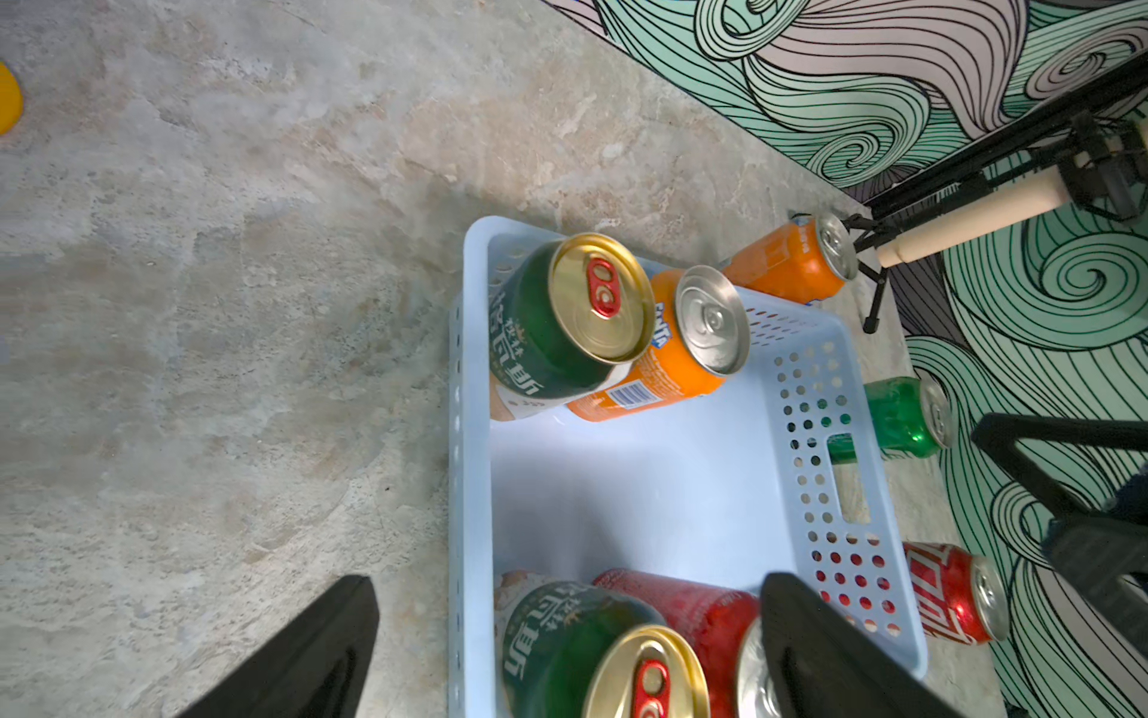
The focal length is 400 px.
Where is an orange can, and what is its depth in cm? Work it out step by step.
Pixel: (699, 347)
Endpoints: (637, 411), (726, 278)
Size in the image = sqrt((726 - 637)^2 + (411 - 278)^2) = 160 px
Physical size ≈ 8.3 cm
Distance = focal length * physical size / size in the image = 400 * 8.3 / 160 = 20.8 cm
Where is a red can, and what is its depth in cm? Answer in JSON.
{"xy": [962, 604], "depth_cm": 29.0}
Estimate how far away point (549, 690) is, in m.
0.132
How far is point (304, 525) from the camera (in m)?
0.191
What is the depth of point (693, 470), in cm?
32.8
